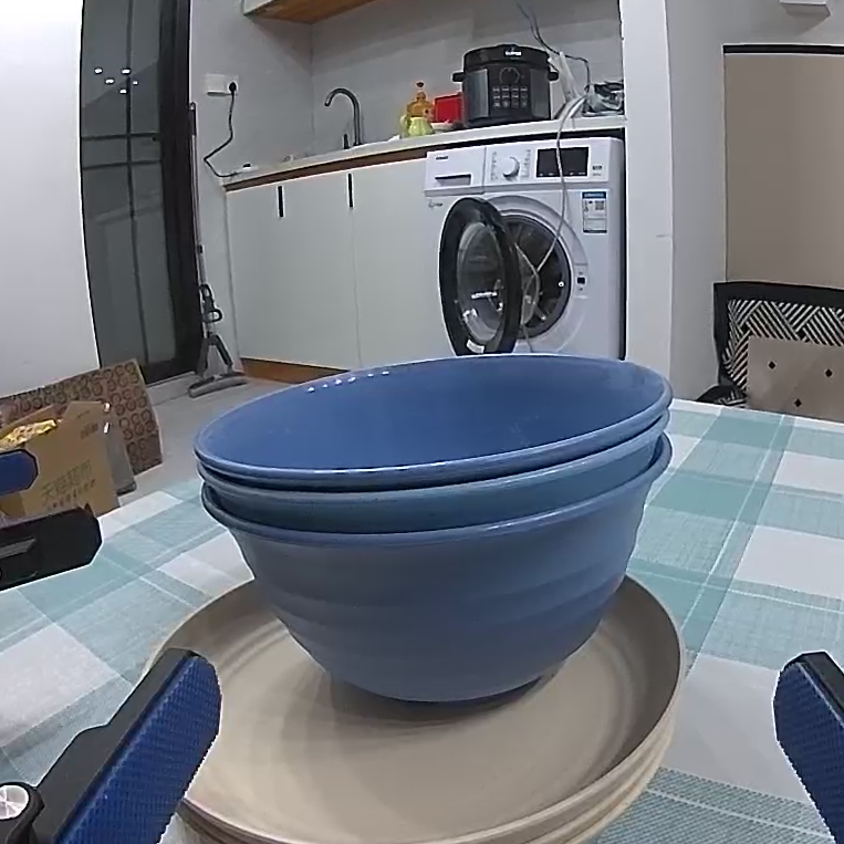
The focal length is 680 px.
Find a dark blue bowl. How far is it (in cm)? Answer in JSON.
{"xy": [493, 499], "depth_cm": 16.7}
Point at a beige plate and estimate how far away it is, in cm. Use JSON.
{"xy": [327, 774], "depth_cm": 20.8}
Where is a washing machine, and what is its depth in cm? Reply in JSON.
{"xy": [530, 215], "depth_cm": 173.8}
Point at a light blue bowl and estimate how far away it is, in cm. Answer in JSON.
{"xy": [462, 614], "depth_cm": 18.5}
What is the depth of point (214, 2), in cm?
223.9
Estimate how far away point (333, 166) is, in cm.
221.2
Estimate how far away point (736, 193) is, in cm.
195.2
